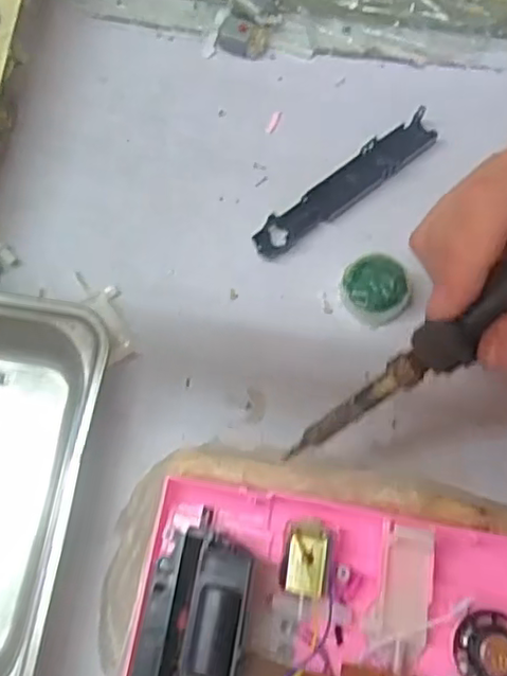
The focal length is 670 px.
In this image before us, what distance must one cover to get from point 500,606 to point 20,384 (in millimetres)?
229

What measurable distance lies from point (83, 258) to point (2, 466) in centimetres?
11.0

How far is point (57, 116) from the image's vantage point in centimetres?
37.1

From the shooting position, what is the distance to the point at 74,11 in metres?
0.40

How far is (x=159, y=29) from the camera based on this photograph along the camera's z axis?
1.292ft

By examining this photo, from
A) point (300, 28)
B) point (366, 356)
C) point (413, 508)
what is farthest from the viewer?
point (300, 28)

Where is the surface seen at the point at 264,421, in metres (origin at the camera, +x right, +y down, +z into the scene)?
(0.005, 0.039, 0.332)

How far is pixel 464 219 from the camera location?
0.22m

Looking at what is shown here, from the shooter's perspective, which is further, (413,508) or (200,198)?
(200,198)

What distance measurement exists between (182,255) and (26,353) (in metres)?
0.09

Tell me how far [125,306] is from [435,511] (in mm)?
173

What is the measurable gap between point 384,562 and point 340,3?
314mm

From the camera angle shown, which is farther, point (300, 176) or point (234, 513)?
point (300, 176)

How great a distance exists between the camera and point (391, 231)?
361 millimetres

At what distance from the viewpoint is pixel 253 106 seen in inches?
14.94

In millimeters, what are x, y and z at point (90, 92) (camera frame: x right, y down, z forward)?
(-98, -147, 379)

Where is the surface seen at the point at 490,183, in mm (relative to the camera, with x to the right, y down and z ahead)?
(78, -51, 220)

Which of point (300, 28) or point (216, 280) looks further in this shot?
point (300, 28)

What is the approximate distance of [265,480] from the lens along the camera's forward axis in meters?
0.28

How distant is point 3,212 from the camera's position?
1.149 feet

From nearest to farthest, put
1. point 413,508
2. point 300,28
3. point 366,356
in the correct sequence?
point 413,508 → point 366,356 → point 300,28

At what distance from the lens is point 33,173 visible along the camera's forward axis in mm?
359

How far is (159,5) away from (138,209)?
14.5 cm
